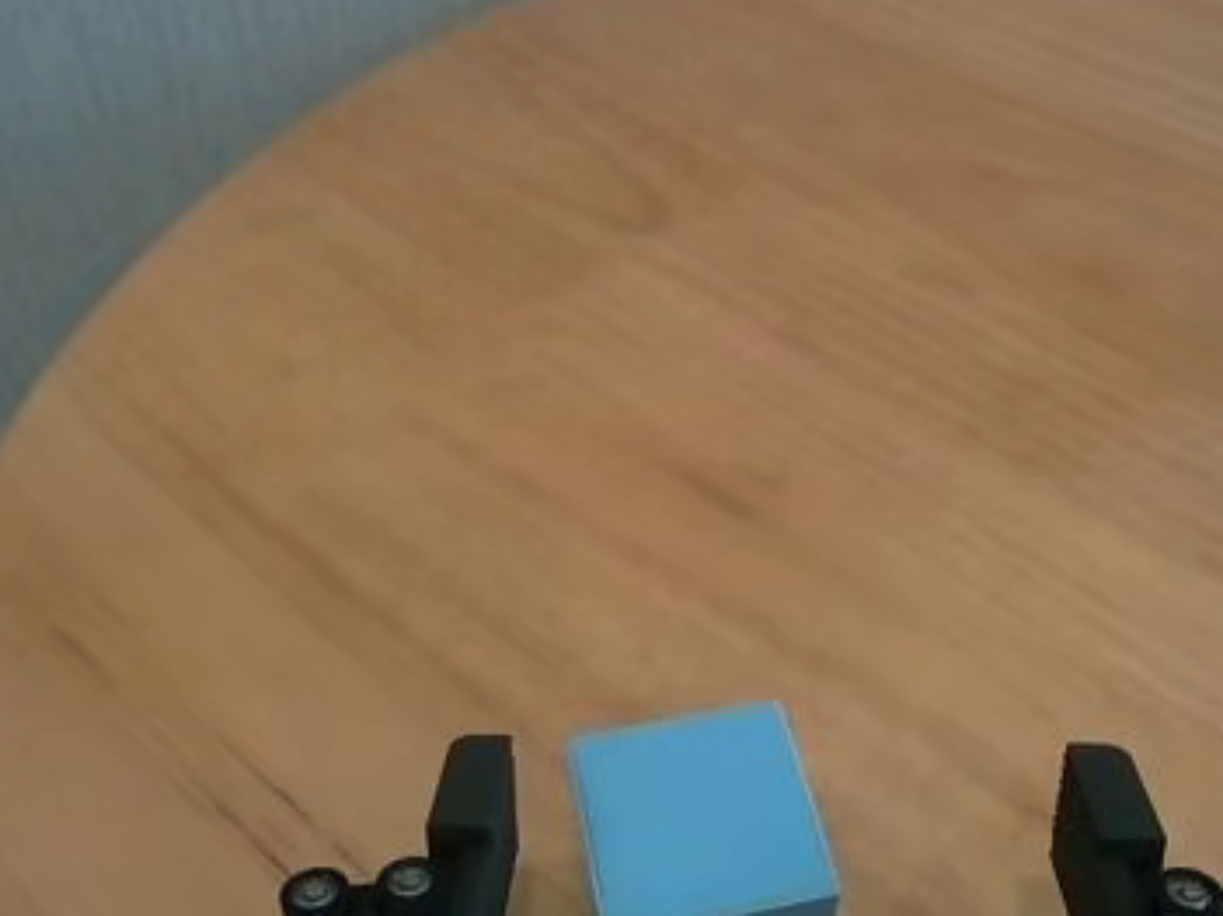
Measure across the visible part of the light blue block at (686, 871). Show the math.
Real size ≈ 3.0 cm
Edges: (593, 889), (826, 846)
Size in the image = √((826 - 593)² + (889 - 846)²) = 237 px
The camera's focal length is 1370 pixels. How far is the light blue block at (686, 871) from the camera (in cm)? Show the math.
Distance from the camera = focal length × real size / size in the image = 1370 × 3.0 / 237 = 17.3 cm
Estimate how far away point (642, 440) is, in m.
0.272
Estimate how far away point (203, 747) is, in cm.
21.9
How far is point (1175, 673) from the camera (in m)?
0.232
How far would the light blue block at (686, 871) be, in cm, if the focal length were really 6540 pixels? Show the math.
Distance from the camera = focal length × real size / size in the image = 6540 × 3.0 / 237 = 82.8 cm
